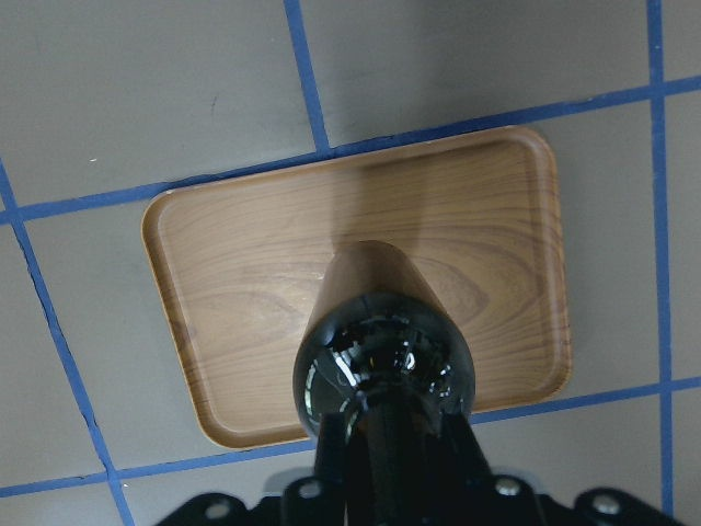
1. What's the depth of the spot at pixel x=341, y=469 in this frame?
12.7 cm
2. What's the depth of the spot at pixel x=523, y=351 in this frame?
41.5 cm
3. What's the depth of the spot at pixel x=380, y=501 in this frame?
12.1 cm
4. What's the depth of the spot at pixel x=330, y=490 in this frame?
11.4 cm
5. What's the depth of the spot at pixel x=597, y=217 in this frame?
38.7 cm
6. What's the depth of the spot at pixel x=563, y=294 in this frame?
40.0 cm
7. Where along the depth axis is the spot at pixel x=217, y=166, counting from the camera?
37.8 cm
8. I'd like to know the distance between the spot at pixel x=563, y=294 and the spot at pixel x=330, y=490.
33.4 cm
